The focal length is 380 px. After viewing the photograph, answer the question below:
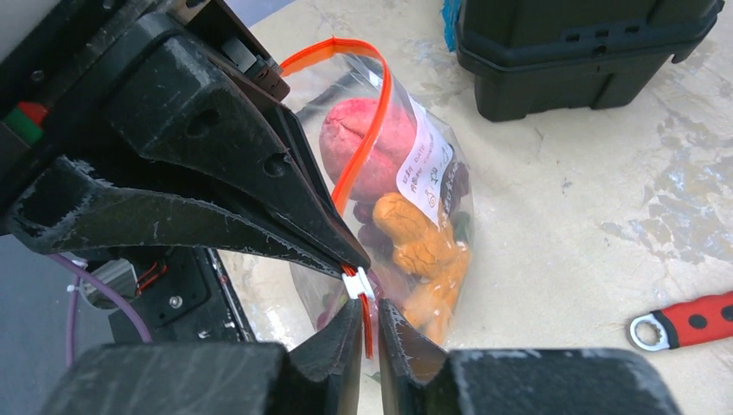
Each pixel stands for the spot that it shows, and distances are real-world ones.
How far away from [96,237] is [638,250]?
43.2 cm

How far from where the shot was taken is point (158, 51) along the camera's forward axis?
0.228 ft

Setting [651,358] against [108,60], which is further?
[651,358]

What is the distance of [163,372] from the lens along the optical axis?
32 millimetres

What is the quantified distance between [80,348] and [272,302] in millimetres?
228

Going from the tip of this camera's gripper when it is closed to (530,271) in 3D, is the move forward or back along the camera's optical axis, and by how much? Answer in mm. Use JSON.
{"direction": "forward", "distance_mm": 231}

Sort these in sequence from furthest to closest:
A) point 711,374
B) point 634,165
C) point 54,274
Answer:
point 54,274 → point 634,165 → point 711,374

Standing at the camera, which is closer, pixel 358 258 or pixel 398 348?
pixel 398 348

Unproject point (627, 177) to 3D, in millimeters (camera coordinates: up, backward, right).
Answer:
(37, -396, 271)

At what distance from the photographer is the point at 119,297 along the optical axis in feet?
1.154

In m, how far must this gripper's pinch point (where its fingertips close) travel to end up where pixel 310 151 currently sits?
0.070

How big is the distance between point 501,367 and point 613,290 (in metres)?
0.397

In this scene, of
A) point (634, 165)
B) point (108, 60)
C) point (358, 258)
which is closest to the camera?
point (108, 60)

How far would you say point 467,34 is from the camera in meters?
0.349

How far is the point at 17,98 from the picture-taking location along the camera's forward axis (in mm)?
71

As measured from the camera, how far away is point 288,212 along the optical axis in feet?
0.413

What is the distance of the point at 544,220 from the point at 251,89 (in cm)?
35.6

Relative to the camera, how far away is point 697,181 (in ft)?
1.256

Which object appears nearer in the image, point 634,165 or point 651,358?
point 651,358

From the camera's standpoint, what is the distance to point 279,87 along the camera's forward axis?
15.0 cm

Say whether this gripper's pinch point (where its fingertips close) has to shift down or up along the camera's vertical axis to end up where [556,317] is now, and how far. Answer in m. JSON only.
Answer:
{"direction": "down", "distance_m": 0.065}

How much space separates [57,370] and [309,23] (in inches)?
21.56

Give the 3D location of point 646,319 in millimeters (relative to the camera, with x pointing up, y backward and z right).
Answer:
(-97, -336, 248)

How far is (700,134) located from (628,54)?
15.6 cm

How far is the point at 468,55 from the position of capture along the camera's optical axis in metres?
0.359

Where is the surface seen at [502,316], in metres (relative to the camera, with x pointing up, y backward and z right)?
(-0.102, -0.366, 0.127)

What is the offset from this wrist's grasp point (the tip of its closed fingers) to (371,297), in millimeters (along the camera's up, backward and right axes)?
(-1, -16, 2)
